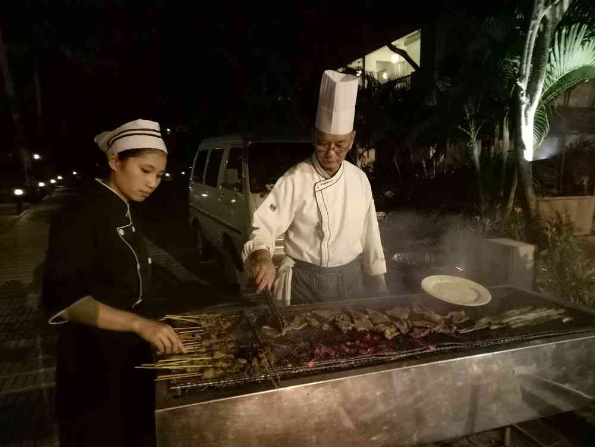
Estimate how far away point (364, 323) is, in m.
2.70
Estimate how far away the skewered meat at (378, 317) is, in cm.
281.8
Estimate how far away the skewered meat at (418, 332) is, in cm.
263.1
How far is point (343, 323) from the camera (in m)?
2.71
